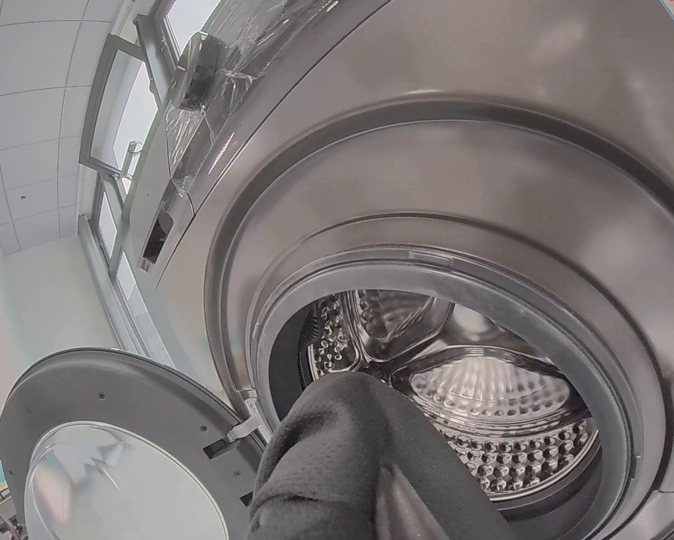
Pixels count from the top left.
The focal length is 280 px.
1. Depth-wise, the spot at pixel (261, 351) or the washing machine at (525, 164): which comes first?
washing machine at (525, 164)
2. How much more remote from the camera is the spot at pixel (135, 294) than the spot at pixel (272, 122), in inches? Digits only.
104.4
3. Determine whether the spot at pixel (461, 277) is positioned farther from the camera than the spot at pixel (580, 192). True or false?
true
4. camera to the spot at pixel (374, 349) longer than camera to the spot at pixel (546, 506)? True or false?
true
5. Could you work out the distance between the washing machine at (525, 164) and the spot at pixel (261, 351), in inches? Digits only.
9.0
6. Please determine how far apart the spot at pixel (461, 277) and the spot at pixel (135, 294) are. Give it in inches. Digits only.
140.8
